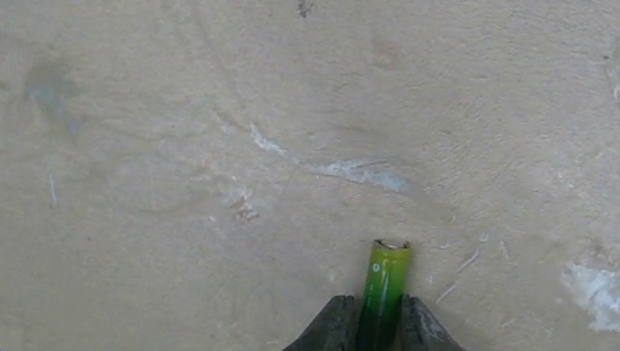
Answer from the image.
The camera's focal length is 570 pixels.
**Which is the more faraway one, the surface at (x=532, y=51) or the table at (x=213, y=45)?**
the table at (x=213, y=45)

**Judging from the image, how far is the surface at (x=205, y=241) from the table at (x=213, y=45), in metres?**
0.053 metres

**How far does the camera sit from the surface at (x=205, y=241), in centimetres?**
16.3 centimetres

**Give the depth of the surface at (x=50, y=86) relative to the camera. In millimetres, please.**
172 millimetres

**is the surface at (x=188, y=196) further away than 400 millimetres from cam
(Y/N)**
N

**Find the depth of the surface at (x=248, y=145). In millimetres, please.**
158 millimetres

